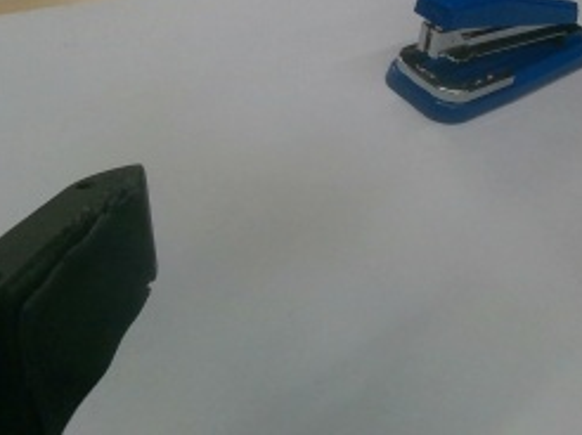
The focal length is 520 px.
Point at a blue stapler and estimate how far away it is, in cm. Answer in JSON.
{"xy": [502, 39], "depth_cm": 28.1}
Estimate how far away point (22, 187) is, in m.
0.218
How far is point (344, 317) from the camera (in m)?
0.179
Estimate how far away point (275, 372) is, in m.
0.164
